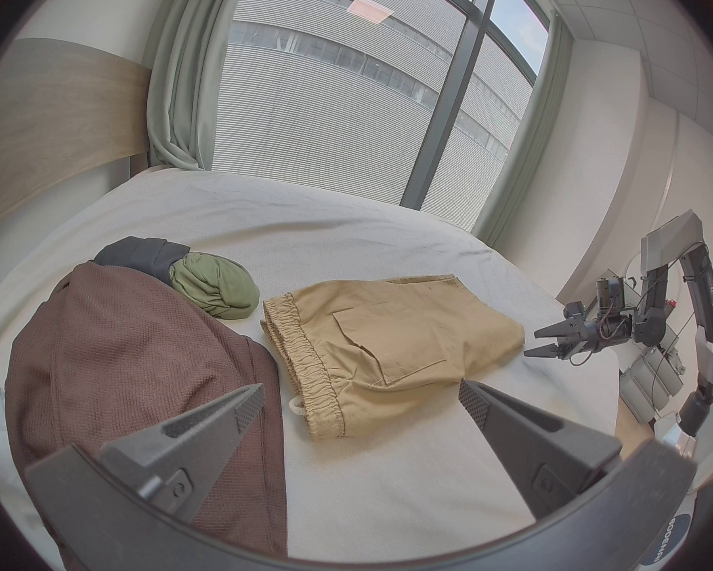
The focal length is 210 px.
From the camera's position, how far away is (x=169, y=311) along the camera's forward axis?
174 mm

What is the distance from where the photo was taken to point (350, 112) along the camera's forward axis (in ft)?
3.197

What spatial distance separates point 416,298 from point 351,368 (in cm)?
23.3

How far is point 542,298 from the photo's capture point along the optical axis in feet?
2.358

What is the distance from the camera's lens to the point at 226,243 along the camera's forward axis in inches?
14.24

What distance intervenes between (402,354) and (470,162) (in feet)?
5.672

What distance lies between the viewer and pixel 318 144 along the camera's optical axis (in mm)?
1030

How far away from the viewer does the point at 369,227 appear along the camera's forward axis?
2.249 feet

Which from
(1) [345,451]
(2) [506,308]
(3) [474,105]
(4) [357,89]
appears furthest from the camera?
(3) [474,105]

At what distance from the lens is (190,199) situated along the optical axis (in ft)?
1.563

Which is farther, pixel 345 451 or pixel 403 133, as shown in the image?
pixel 403 133

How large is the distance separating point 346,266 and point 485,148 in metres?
1.705

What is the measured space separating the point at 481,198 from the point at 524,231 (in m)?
0.529

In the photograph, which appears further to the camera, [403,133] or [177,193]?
[403,133]

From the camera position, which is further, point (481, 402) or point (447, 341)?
point (447, 341)

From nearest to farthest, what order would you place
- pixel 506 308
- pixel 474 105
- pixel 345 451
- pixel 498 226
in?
1. pixel 345 451
2. pixel 506 308
3. pixel 474 105
4. pixel 498 226

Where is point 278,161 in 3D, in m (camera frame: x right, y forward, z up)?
(-0.430, 1.001, 0.681)

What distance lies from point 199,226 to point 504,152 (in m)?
2.138

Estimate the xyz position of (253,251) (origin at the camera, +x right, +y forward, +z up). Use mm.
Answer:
(-195, 371, 63)

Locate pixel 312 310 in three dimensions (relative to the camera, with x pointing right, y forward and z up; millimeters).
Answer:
(-51, 239, -29)

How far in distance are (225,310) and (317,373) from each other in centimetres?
14.9

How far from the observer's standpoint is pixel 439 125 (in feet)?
3.645

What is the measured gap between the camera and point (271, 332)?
205 millimetres
